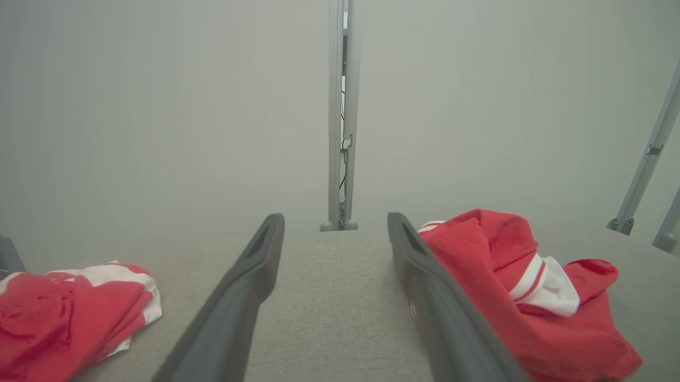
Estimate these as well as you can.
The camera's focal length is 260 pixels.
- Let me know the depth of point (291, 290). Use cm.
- 31.6 centimeters
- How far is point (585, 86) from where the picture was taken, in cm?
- 70.0 centimeters
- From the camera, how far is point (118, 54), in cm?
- 56.6 centimeters
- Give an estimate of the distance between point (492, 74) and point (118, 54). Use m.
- 0.913 meters
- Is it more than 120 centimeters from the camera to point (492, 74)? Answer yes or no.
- no
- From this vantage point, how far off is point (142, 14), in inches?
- 21.4 inches
